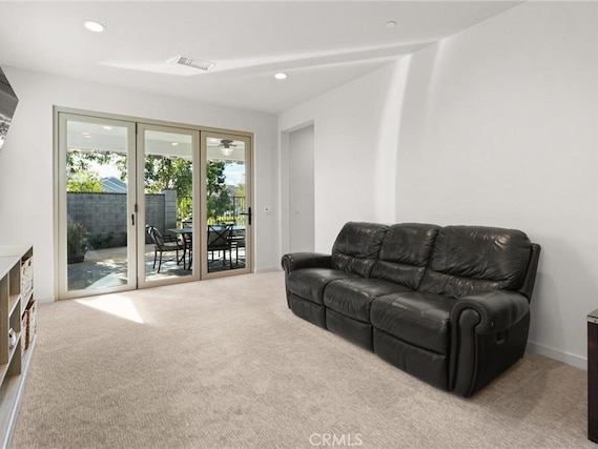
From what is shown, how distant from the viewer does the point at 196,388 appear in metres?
2.03

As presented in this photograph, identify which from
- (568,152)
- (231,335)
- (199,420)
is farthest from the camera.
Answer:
(231,335)

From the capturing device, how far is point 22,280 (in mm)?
2113

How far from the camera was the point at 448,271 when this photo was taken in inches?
106

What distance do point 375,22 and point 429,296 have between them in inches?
91.0

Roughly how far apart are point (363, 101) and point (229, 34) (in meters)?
1.78

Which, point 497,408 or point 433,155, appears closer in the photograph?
point 497,408

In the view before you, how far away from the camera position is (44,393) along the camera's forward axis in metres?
1.96

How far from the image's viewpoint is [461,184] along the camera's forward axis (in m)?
3.00

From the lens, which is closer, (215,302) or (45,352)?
(45,352)

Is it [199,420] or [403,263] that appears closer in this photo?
[199,420]

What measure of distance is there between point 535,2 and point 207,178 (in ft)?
13.6

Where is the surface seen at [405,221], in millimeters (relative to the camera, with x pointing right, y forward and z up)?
(1131, 3518, 34)

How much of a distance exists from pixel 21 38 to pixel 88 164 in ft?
4.83

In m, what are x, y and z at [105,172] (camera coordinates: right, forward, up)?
(-2.49, 4.15, 0.66)

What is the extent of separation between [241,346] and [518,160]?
2.65m

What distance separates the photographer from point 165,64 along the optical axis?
140 inches

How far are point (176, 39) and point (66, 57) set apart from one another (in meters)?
1.27

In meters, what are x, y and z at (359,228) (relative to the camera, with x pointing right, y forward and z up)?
(0.66, 3.56, -0.05)

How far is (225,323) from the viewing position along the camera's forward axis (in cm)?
315

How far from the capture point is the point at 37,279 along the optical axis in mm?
3739

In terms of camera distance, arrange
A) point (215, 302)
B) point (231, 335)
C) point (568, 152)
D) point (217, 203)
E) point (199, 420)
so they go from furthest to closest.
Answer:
point (217, 203), point (215, 302), point (231, 335), point (568, 152), point (199, 420)

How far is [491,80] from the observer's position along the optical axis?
109 inches
